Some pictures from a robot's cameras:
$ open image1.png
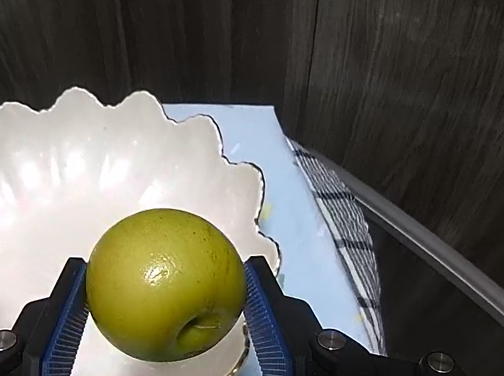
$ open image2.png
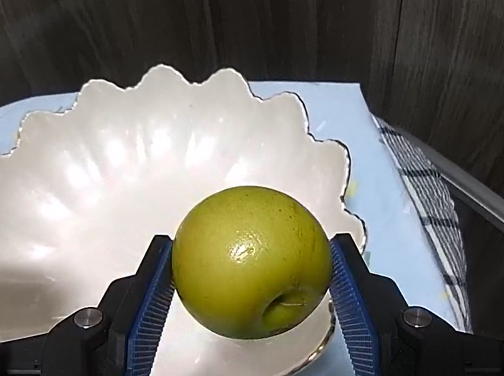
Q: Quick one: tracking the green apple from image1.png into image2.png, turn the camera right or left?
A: right
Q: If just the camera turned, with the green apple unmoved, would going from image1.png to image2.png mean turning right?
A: no
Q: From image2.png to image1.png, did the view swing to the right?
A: yes
